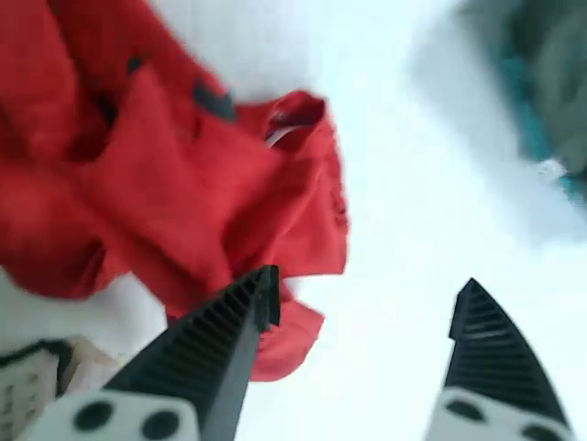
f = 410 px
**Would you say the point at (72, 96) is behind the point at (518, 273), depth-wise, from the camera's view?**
no

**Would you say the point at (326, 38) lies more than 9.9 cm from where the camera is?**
yes

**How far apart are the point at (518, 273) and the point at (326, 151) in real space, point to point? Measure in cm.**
15.1

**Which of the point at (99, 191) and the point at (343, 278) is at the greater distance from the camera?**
point at (343, 278)

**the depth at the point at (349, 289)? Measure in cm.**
23.3

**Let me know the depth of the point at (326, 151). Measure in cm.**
20.1

